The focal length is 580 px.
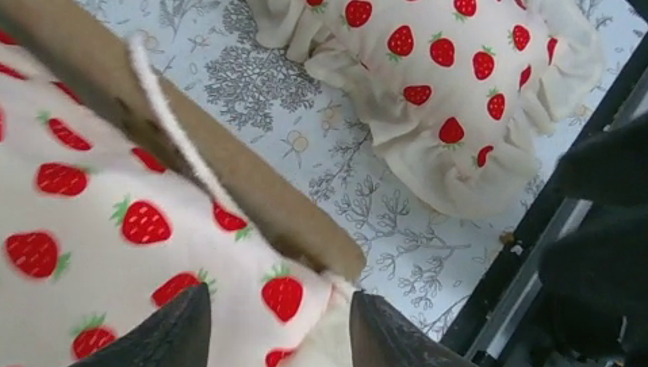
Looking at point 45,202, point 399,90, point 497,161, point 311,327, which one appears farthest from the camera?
point 497,161

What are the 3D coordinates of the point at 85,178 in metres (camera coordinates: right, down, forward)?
(-0.078, -0.002, 0.187)

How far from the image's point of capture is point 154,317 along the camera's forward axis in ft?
0.380

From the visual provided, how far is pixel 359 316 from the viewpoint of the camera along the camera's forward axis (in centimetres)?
12.6

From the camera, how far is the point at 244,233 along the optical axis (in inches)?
8.44

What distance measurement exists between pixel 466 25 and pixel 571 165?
0.650 ft

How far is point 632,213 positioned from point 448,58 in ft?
0.793

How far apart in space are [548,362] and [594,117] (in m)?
0.199

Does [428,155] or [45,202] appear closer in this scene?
[45,202]

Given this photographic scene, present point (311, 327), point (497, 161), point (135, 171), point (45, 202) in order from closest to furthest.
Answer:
point (45, 202), point (135, 171), point (311, 327), point (497, 161)

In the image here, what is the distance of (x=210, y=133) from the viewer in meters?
0.217

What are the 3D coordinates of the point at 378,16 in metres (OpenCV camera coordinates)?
(0.031, -0.098, 0.356)

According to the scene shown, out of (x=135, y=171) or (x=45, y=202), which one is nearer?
(x=45, y=202)

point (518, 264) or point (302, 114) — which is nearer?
point (302, 114)

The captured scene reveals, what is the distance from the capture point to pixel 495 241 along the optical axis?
420 mm

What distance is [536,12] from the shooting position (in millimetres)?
411

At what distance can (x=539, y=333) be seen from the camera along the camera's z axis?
0.407 metres

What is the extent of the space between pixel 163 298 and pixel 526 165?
289 millimetres

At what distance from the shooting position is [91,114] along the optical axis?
0.739 ft

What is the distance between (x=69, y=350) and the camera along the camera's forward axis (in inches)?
6.89

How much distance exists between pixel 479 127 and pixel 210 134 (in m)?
0.213

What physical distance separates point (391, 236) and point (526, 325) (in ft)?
0.378

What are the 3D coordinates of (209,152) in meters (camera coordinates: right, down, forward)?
(-0.043, -0.011, 0.218)
